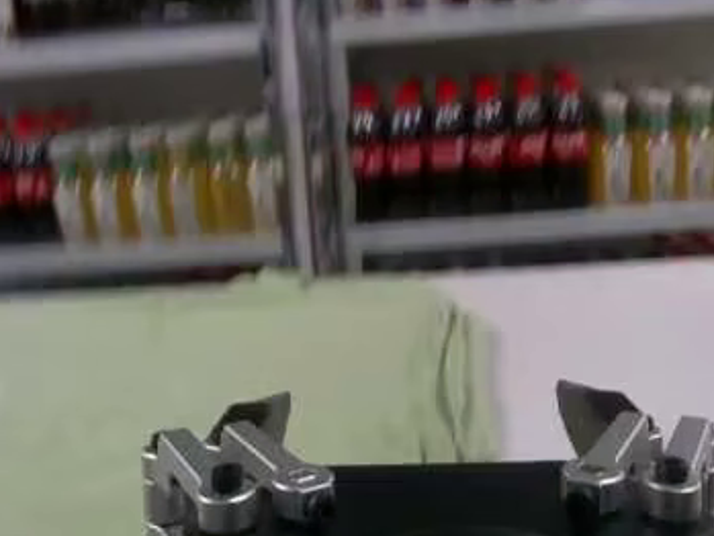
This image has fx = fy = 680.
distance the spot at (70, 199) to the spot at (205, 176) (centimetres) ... 18.1
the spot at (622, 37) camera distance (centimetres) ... 104.5
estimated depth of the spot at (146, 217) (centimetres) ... 89.1
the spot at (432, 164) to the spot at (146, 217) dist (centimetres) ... 37.4
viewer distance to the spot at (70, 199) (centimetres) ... 90.5
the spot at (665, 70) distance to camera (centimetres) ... 107.9
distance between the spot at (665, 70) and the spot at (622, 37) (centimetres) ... 10.2
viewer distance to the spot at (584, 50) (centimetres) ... 105.3
